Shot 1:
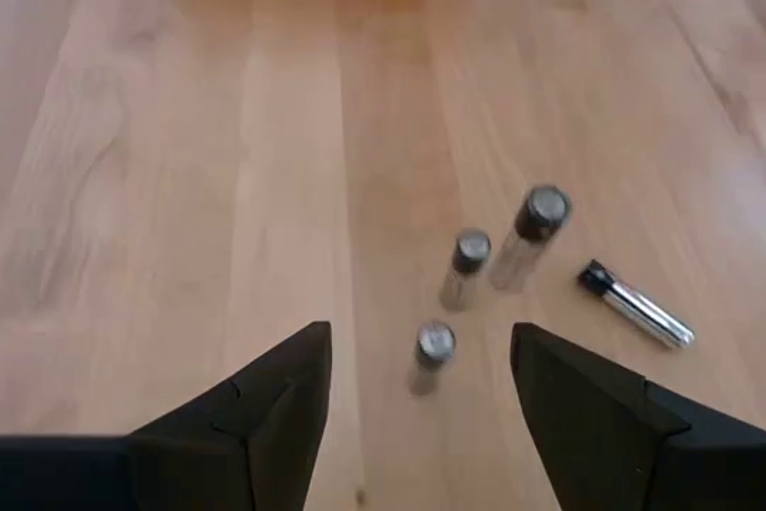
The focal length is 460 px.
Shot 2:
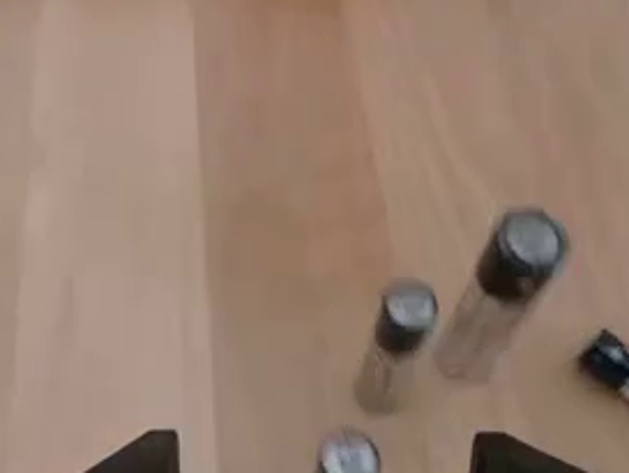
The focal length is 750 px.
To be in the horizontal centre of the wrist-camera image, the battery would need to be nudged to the left.
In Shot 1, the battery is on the right.
